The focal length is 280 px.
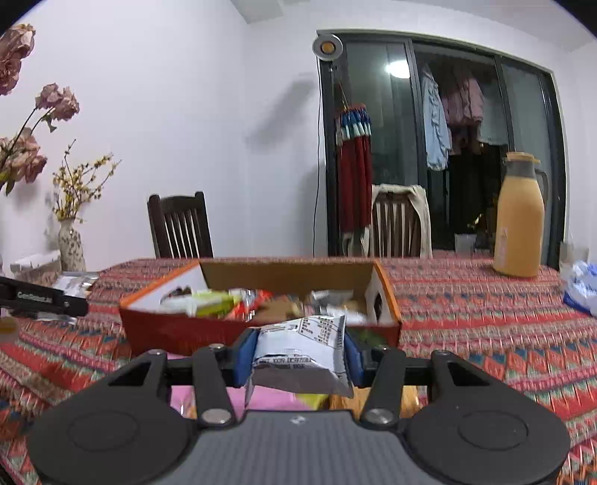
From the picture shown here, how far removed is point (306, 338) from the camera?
0.12 metres

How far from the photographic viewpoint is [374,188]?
1.65 metres

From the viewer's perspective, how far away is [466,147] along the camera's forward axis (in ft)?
9.01

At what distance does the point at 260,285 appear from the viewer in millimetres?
496

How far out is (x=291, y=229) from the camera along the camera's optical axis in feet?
6.83

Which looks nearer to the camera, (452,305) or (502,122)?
(452,305)

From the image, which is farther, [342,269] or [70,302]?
[342,269]

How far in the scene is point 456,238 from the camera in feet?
11.06

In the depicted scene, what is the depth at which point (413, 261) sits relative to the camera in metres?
0.72

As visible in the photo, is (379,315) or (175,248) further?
(175,248)

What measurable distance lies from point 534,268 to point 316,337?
702 mm

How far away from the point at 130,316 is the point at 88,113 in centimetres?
77.3

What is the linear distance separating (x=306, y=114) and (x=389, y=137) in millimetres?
676

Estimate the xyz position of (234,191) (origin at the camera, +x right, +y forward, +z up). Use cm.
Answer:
(-44.2, 180.1, 52.8)

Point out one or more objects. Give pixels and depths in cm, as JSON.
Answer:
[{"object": "open orange cardboard box", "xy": [179, 329], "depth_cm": 27.9}]

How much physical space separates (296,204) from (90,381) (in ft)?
6.27

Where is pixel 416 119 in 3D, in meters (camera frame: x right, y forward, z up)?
(0.929, 1.837, 1.189)

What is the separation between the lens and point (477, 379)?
0.07 metres
